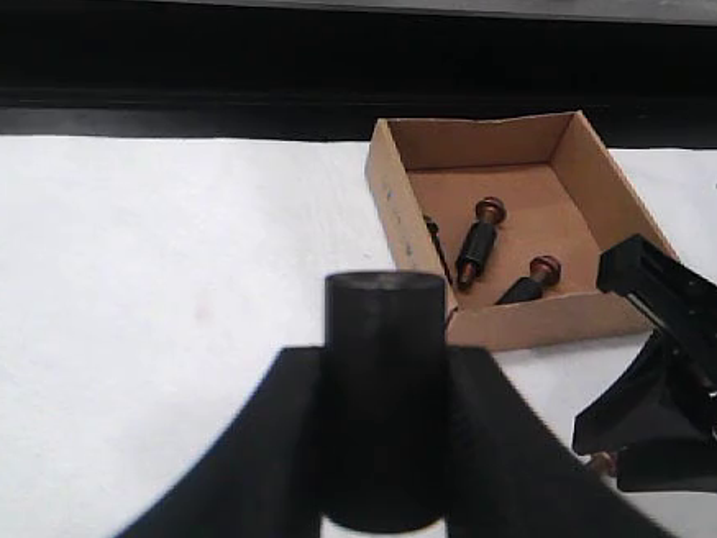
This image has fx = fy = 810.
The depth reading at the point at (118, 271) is 45.3 centimeters.
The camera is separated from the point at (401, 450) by 11.0 centimeters.
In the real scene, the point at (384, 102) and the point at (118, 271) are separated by 26.4 centimeters, point to point.
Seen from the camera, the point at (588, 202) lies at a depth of 53.3 centimeters.
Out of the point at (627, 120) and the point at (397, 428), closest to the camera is the point at (397, 428).
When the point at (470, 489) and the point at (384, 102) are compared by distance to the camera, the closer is the point at (470, 489).
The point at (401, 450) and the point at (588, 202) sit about 45.4 centimeters from each other.
